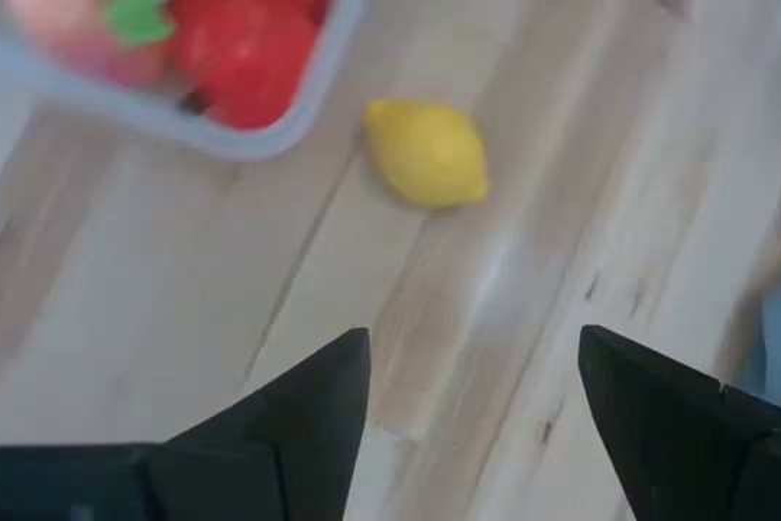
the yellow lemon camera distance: 19.3 cm.
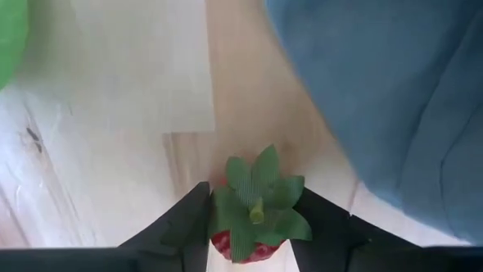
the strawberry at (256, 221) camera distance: 8.5 cm.
